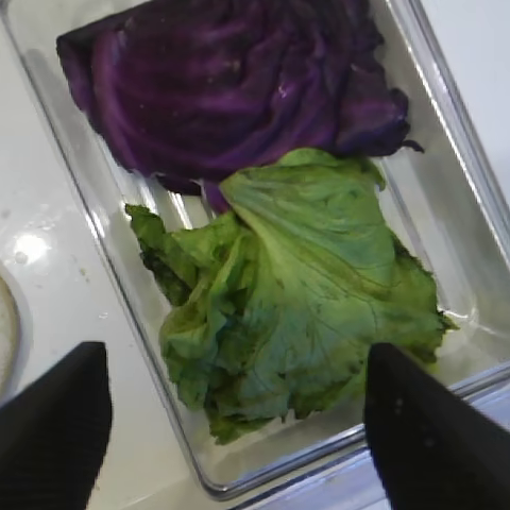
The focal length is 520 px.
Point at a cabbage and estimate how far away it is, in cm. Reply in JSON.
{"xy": [236, 89], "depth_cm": 18.3}
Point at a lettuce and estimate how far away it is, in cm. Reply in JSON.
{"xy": [294, 299], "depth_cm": 19.2}
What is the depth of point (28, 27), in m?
0.226
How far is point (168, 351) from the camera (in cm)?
18.5
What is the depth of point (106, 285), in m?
0.226
